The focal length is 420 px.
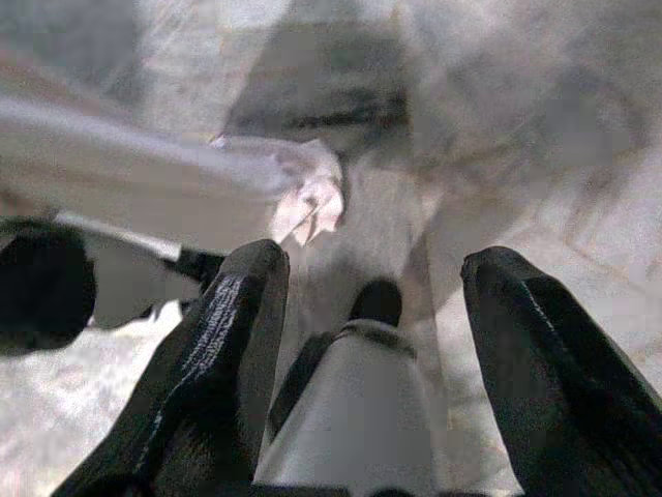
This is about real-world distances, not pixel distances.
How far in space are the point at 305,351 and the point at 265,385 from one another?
0.195m

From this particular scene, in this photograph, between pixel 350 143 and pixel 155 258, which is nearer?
pixel 155 258

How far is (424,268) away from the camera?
619 mm

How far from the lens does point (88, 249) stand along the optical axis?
1.164 ft

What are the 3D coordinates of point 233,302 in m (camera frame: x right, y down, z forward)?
(-0.016, 0.009, 0.067)

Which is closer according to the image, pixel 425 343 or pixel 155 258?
pixel 155 258

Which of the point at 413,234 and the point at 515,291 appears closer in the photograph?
the point at 515,291

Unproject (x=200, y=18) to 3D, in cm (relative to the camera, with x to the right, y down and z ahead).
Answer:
(-20.8, -35.8, 65.3)

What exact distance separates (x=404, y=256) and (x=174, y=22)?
0.518 meters

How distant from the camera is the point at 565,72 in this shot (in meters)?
0.605

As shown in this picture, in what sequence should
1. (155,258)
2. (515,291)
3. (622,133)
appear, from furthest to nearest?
(622,133) > (155,258) > (515,291)

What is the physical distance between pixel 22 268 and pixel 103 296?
9.5 cm

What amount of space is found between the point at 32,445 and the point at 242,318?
88.8cm

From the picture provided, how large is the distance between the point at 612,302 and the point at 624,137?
24.2 centimetres

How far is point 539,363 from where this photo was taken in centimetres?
6.4

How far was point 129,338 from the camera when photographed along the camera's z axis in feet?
2.251

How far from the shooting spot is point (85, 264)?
0.336 metres

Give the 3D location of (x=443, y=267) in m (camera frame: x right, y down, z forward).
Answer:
(0.166, 0.035, 0.617)

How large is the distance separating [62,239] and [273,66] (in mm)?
432

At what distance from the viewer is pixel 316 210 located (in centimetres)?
62.7

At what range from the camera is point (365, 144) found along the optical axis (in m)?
0.622

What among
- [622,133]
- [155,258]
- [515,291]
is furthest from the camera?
[622,133]

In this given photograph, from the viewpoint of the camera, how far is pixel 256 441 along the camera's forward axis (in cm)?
7.0
